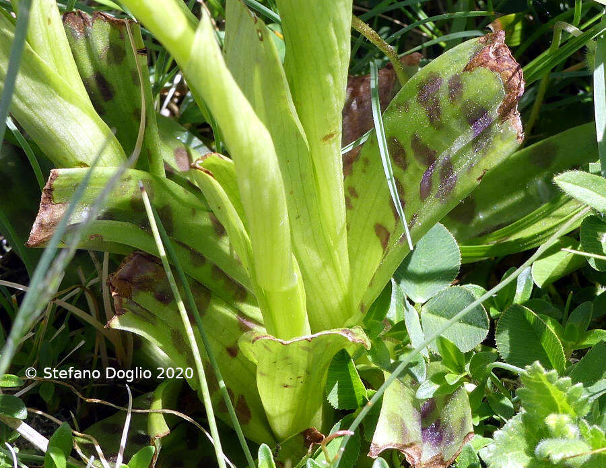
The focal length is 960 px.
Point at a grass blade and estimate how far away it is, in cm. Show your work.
Position in the image: (385, 150)
Edge pixels: (370, 63), (411, 249)
Apparent span = sqrt((411 - 370)**2 + (249 - 63)**2) = 190 px
True span ~ 5.3 cm
Distance = focal length * true span / apparent span = 960 * 5.3 / 190 = 26.8 cm
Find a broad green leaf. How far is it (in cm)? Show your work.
Position in the image: (430, 154)
Edge pixels: (355, 303), (503, 32)
Apparent span = sqrt((503 - 355)**2 + (303 - 32)**2) = 309 px
True span ~ 8.6 cm
Distance = focal length * true span / apparent span = 960 * 8.6 / 309 = 26.7 cm
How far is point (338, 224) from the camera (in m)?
0.264
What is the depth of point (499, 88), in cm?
26.0
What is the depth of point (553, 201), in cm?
31.0
